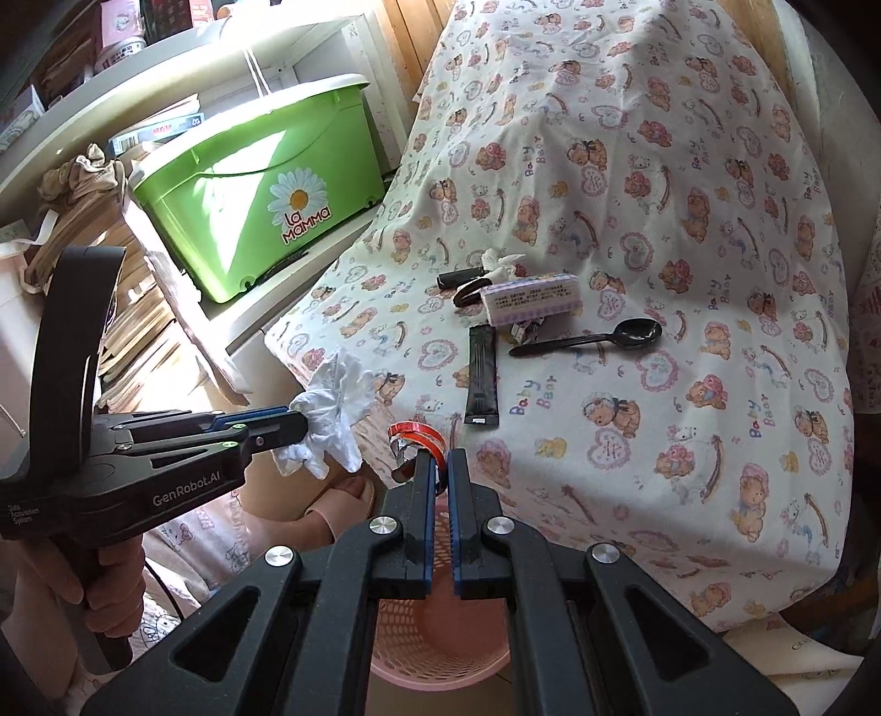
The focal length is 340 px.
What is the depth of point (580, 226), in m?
0.28
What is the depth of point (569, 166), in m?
0.25
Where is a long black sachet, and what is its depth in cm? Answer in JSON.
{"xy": [482, 383], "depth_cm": 23.1}
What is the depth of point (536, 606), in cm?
5.1
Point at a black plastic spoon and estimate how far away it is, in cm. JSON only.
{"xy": [595, 339], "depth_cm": 22.6}
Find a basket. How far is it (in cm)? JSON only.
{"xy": [441, 650], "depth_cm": 40.0}
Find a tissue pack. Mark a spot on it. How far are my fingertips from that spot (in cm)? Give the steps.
Where the fingertips would meet: at (442, 464), depth: about 12.9 cm
Tissue pack: at (532, 298), depth: about 23.5 cm
Ahead = object depth - fingertip depth = 23.5 - 12.9 = 10.6 cm
Right of the fingertips: about 6.6 cm
Down from the fingertips: about -8.9 cm
Total distance = sqrt(ahead^2 + right^2 + down^2) = sqrt(10.6^2 + 6.6^2 + (-8.9)^2) = 15.3 cm
